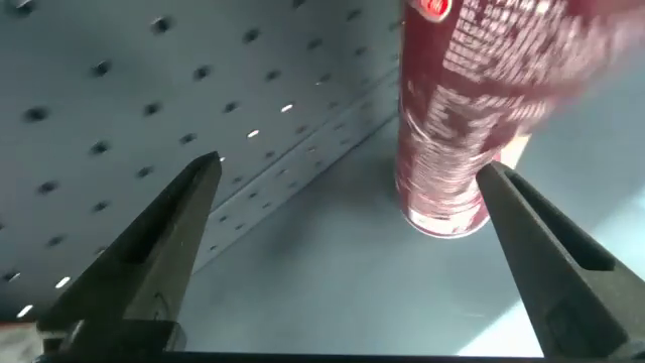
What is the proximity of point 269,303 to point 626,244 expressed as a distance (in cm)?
23.1

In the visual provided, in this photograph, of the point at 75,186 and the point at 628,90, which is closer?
the point at 75,186

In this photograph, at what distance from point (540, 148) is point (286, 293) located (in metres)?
0.205

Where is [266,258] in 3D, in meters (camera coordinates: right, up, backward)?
(-0.041, -0.053, -0.240)

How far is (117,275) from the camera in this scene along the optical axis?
7.3 centimetres

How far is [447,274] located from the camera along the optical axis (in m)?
0.213

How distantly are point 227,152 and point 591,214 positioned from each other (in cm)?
22.8

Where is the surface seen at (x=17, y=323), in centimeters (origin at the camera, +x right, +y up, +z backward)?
(-15.1, -6.8, -16.1)

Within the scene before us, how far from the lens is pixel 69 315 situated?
6.5 cm

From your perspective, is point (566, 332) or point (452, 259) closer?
point (566, 332)

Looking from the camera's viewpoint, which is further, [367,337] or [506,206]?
[367,337]

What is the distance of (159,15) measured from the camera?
4.11 inches

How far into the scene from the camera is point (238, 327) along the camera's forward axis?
0.746ft

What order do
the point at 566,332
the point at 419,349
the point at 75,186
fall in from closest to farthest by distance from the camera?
the point at 566,332 → the point at 75,186 → the point at 419,349

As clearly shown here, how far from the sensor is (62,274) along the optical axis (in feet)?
0.530

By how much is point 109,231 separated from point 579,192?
280 millimetres

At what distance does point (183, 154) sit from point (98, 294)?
0.095 m

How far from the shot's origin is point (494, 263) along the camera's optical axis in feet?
0.686

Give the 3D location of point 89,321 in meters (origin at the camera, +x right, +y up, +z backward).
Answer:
(-0.046, -0.026, -0.064)

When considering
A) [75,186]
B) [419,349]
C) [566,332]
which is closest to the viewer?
[566,332]

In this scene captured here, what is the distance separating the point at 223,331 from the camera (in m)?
0.228

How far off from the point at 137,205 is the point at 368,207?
0.148m

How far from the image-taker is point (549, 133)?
0.763 ft
